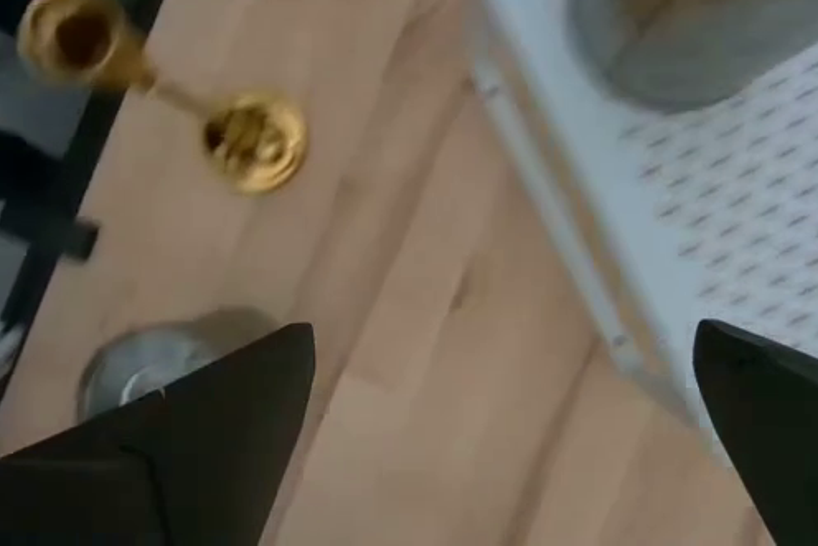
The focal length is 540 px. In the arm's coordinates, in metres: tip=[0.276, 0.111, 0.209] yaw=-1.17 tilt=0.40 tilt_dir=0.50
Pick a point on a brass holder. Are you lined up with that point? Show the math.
Brass holder: pixel (78, 35)
Going straight down, the gripper lands at: (488, 296)
Offset right in the image ≈ -0.146 m
Offset up in the image ≈ 0.097 m
Image right, in the arm's axes = (cos(yaw), sin(yaw)) = (cos(-1.17), sin(-1.17)) = (0.390, -0.921)
Image up, in the arm's axes = (-sin(yaw), cos(yaw)) = (0.921, 0.390)
Move = offset right × image right + offset up × image up = -0.146 × (0.390, -0.921) + 0.097 × (0.921, 0.390) = (0.032, 0.172) m
Target = tip + move = (0.276, 0.111) + (0.032, 0.172) = (0.308, 0.283) m
Length of the move = √(0.032² + 0.172²) = 0.175 m
Lined up (within 0.02 m)? 0.175 ≥ 0.02, so no
